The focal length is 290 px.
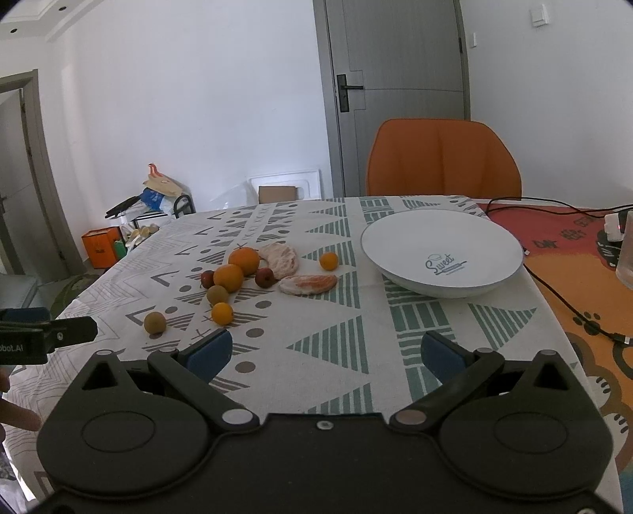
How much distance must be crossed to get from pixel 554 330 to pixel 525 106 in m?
1.170

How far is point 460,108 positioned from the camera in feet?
4.956

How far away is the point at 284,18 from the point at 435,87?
101.5cm

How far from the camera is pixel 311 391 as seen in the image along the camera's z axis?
225mm

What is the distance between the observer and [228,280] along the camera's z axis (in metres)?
0.351

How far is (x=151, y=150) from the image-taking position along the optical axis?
5.891 ft

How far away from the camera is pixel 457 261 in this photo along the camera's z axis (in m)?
0.364

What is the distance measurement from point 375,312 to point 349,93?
1624 mm

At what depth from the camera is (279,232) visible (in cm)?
49.8

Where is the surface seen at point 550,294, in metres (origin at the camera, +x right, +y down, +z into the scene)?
(0.277, 0.041, 0.283)

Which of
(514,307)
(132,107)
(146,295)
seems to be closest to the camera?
(514,307)

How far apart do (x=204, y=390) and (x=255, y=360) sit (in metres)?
0.208

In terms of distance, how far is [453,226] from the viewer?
1.341 feet

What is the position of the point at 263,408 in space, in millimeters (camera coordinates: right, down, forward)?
(-50, 118, 212)

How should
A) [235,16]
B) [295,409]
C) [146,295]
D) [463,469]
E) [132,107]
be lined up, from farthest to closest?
[132,107] → [235,16] → [146,295] → [295,409] → [463,469]

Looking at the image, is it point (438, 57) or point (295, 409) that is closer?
point (295, 409)

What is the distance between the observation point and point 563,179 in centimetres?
76.6

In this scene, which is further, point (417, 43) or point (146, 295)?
point (417, 43)

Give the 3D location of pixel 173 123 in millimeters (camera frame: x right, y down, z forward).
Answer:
(-1054, -960, 1693)

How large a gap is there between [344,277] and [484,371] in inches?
11.65

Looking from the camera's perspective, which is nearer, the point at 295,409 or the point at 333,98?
the point at 295,409

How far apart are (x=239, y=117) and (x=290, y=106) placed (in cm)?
34.3

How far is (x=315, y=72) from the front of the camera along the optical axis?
150.1cm
